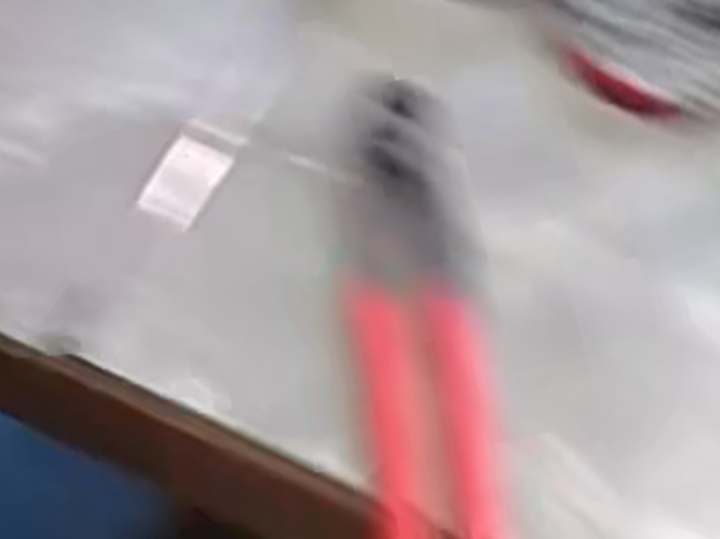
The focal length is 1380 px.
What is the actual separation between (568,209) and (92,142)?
17.1cm

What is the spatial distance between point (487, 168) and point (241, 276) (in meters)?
0.103

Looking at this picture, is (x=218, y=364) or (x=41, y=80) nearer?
(x=218, y=364)

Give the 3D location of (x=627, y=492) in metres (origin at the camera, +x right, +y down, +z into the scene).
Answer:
(0.083, 0.070, 0.443)

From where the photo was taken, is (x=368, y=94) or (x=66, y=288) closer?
(x=66, y=288)

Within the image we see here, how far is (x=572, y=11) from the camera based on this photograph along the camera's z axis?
565 mm

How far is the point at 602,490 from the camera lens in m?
0.442

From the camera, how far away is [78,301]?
0.438 m

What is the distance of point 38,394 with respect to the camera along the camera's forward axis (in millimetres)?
447

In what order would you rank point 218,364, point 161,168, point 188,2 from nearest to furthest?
1. point 218,364
2. point 161,168
3. point 188,2

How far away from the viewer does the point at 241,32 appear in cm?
53.5

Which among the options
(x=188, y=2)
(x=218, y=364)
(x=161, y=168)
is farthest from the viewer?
(x=188, y=2)

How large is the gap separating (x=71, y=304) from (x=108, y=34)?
13.0 centimetres

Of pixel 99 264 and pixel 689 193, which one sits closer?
pixel 99 264

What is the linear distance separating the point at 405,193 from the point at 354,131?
0.031 meters

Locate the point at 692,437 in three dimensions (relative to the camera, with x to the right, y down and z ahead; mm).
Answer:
(106, 54, 458)

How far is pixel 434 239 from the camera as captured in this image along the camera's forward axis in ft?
1.579

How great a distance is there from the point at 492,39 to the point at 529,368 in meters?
0.151

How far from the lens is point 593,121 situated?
537 mm

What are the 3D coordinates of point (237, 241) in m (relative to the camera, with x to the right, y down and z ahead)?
(-0.042, -0.010, 0.471)

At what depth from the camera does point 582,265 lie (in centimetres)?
49.1

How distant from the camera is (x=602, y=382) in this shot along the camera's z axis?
46.1 cm

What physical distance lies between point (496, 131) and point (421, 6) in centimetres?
7.3
